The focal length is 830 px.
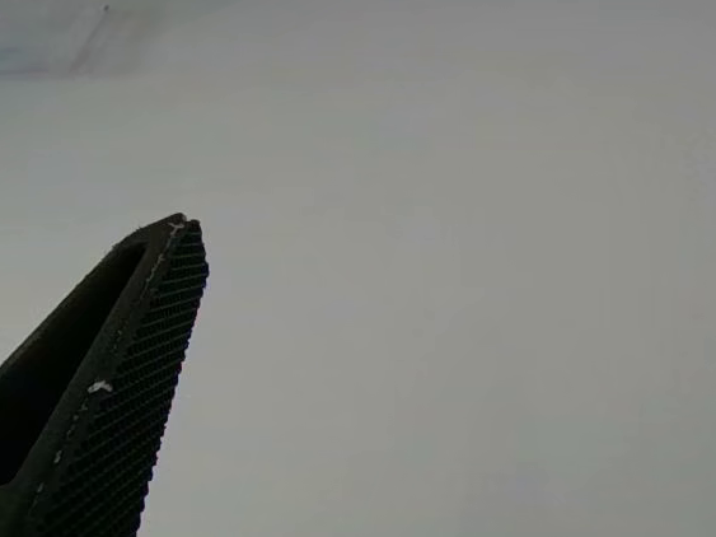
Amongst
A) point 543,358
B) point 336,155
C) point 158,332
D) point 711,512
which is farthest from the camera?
point 336,155

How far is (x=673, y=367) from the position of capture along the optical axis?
0.29 metres

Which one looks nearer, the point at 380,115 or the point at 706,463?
the point at 706,463

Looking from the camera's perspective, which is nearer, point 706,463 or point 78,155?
point 706,463

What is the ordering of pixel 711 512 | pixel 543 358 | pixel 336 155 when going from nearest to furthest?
pixel 711 512 < pixel 543 358 < pixel 336 155

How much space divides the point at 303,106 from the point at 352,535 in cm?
25.8

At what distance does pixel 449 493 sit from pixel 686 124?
0.763ft

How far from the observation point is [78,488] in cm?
8.3

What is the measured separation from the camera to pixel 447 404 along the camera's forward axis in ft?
0.95

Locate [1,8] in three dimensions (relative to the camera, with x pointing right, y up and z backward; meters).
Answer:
(-0.202, 0.149, -0.495)

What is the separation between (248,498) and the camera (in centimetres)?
27.5

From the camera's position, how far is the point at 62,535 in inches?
3.13

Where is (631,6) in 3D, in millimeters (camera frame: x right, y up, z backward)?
(166, 159, -488)

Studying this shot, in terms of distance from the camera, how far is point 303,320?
1.088 ft

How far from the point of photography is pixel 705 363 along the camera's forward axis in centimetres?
28.5

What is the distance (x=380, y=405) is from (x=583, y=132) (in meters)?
0.18

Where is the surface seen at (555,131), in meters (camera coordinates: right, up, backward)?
(0.098, 0.068, -0.402)

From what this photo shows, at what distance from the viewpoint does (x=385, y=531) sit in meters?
0.26

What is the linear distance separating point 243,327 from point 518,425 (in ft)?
0.39

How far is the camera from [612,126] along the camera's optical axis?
39.8 centimetres

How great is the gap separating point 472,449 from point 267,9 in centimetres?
36.9

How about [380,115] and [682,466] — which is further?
[380,115]
